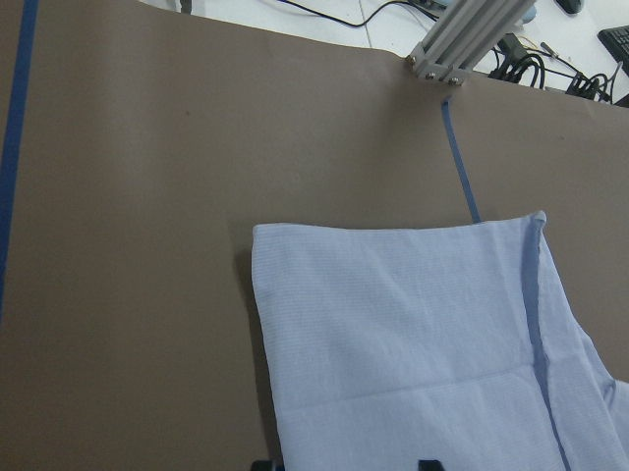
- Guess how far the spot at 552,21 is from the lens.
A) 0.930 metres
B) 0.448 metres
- A)
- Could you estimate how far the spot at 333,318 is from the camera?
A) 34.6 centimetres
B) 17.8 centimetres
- A)
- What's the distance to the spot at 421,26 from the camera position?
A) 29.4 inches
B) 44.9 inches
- A)
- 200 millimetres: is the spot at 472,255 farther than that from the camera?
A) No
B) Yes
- B)
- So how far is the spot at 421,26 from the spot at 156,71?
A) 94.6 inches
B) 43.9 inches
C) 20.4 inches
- C)
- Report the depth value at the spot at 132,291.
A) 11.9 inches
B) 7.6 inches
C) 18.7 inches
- A)
